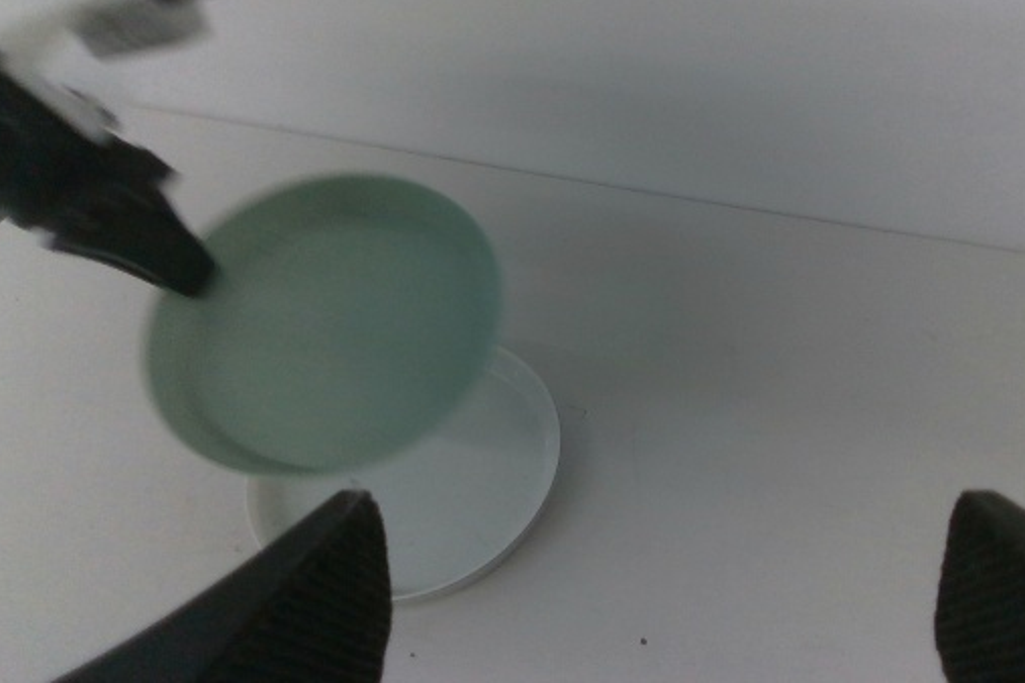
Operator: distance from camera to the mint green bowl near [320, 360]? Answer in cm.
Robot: 47.8 cm
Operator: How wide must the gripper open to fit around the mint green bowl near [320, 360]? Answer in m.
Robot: 0.180 m
